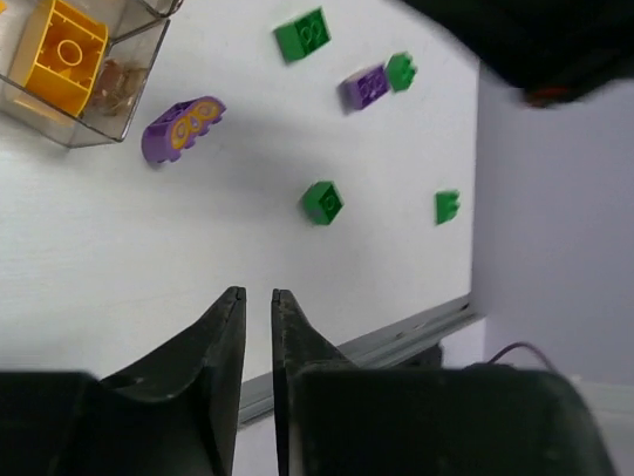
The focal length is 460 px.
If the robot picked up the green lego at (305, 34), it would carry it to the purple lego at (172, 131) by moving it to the left in the frame.
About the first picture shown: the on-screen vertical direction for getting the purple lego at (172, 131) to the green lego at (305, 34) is up
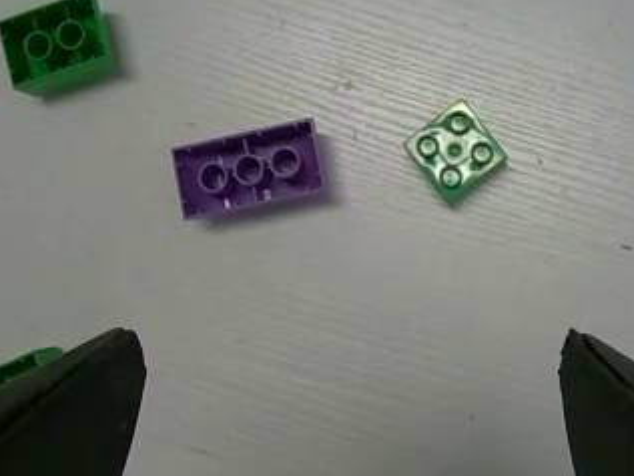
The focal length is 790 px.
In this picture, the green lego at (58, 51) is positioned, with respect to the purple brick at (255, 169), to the left.
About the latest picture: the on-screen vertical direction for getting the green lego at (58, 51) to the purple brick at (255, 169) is down
